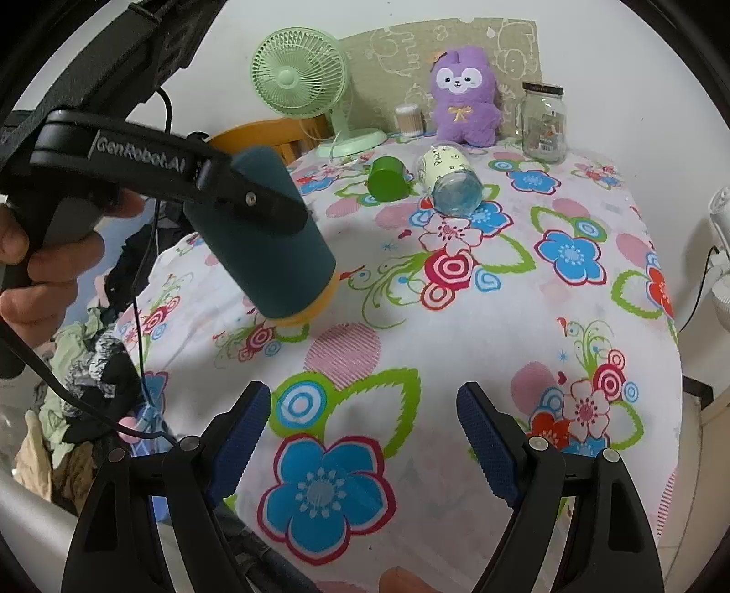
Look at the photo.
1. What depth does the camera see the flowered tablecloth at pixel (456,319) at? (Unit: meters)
0.202 meters
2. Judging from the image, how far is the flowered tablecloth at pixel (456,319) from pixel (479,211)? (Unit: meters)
0.160 meters
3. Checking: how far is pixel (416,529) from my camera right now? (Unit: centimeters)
11.7 centimeters
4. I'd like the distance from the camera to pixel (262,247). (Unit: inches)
5.4 inches
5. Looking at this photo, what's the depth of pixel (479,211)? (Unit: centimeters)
28.8 centimeters
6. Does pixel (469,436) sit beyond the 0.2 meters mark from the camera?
no
